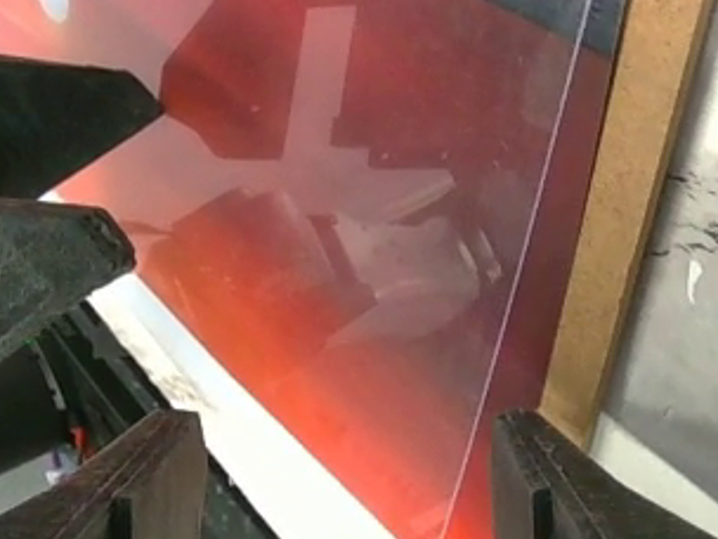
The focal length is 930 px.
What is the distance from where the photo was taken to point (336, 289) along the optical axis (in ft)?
0.678

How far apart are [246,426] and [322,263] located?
8.9 cm

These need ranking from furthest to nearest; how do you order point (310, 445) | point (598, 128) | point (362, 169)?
point (310, 445) > point (362, 169) > point (598, 128)

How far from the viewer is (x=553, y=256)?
5.85 inches

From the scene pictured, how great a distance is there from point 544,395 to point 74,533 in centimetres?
9.3

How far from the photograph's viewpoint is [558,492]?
102 millimetres

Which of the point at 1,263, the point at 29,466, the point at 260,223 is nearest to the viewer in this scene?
the point at 1,263

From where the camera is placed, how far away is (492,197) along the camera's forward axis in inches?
6.11

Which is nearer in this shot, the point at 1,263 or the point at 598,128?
the point at 598,128

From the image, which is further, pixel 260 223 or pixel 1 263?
pixel 260 223

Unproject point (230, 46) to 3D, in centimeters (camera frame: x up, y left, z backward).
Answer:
(4.9, 2.8, -20.7)

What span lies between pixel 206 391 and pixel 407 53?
0.165 meters

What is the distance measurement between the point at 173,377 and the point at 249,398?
5.8 cm

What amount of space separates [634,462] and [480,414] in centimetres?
3.5

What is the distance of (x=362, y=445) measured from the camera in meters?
0.222

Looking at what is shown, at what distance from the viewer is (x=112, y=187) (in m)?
0.293

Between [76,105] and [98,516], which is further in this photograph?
[76,105]

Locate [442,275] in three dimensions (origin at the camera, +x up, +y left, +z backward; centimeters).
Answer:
(-0.1, -1.6, -17.3)

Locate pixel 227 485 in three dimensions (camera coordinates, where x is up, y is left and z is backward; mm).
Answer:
(-75, 46, -321)

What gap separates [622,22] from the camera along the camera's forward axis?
0.407ft

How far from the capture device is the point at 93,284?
0.162 m

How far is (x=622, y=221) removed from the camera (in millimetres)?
135

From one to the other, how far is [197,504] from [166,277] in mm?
154
